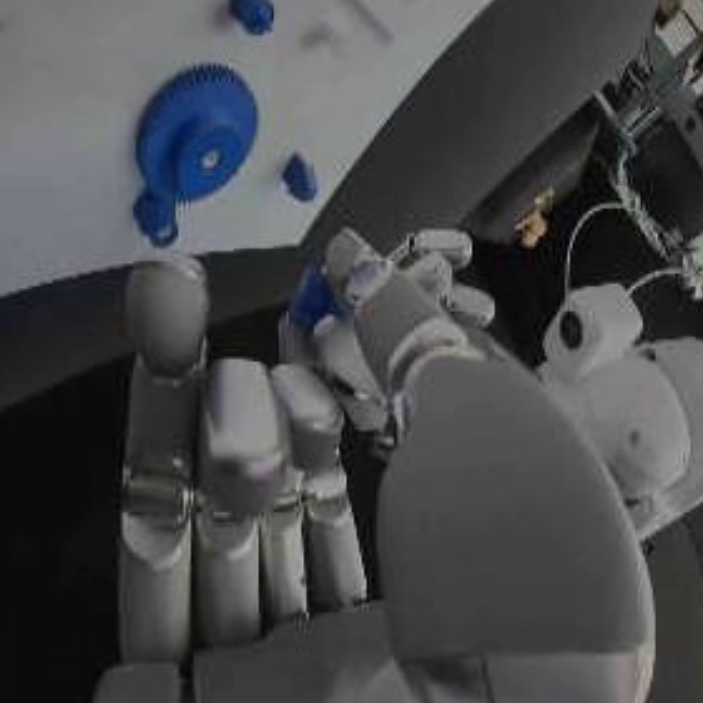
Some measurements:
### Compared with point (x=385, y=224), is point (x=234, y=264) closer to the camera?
Yes.

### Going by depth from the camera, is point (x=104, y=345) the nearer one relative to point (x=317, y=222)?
Yes.

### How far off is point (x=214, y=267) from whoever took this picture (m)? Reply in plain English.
About 0.254 m.

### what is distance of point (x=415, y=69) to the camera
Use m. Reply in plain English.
Point (x=415, y=69) sits about 0.208 m away.

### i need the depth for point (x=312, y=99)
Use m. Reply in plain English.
It's 0.181 m away.

